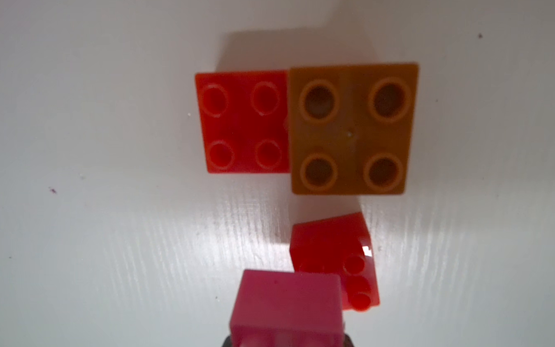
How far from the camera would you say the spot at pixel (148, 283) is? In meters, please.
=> 0.13
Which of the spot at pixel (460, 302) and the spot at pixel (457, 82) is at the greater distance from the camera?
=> spot at pixel (460, 302)
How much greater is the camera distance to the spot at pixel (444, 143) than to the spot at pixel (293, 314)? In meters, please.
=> 0.03
